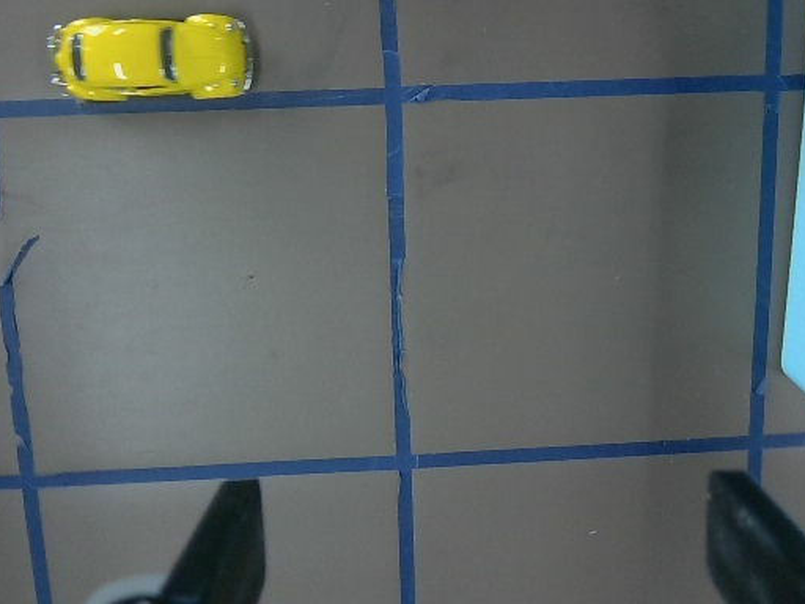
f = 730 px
What move in the gripper's own frame would carry the fingertips to the car? I need it in millimetres.
=> 192 millimetres to the left, 122 millimetres up and 263 millimetres forward from the fingertips.
